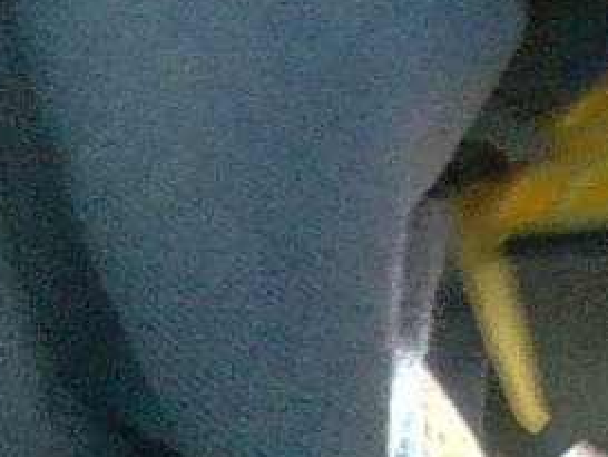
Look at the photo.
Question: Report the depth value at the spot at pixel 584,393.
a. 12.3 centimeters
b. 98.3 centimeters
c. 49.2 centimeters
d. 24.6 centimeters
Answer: a.

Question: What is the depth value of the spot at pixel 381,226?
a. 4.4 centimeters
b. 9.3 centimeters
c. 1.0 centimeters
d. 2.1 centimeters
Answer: b.

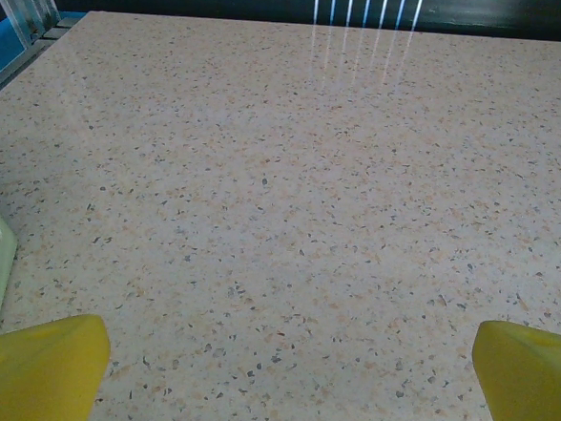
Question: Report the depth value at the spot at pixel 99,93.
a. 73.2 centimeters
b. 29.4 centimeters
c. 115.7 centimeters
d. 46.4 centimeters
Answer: b.

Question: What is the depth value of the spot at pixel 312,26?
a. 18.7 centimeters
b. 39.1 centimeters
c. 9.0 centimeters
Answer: b.

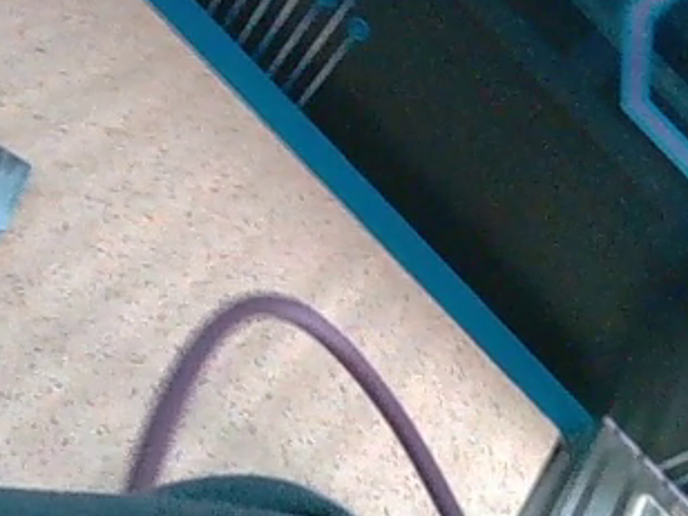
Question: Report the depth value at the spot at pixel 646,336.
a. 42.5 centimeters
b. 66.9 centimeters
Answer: b.

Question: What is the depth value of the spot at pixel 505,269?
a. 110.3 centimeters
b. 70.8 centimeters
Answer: b.

